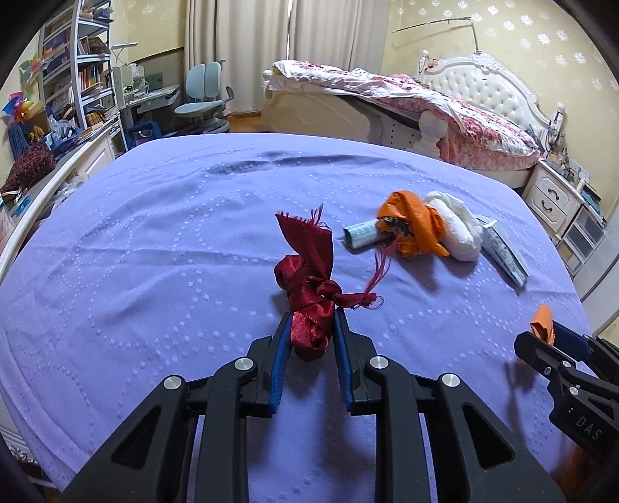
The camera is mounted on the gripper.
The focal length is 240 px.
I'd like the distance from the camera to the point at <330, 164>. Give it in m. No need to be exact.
The point at <330, 164> sits about 0.28 meters away.
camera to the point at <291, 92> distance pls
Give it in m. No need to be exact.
It's about 1.32 meters away.
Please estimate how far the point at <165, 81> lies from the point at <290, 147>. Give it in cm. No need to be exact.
Roughly 266 centimeters in a straight line.
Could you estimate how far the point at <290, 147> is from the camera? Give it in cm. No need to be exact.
Its depth is about 30 centimeters.
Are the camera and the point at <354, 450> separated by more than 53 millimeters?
yes
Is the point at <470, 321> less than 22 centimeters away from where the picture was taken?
yes
